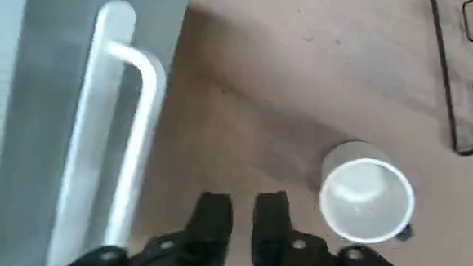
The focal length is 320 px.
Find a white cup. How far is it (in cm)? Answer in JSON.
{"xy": [368, 201], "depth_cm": 40.6}
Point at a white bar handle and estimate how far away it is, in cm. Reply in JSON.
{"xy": [151, 70], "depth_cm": 16.0}
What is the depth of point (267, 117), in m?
0.42
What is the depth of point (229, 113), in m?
0.42
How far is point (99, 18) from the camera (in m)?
0.15
